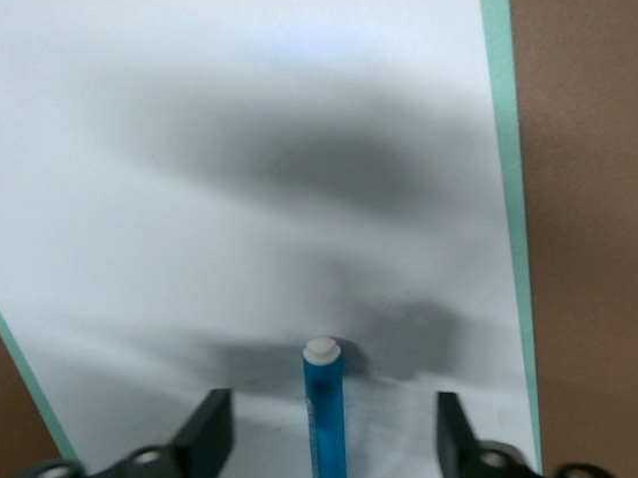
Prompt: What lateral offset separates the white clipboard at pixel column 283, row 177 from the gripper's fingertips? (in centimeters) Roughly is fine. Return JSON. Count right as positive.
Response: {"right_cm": -2}

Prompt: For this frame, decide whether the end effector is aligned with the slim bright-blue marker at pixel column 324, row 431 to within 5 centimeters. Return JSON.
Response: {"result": true}

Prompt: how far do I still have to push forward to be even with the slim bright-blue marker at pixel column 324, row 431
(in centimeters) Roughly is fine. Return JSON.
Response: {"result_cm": 2}

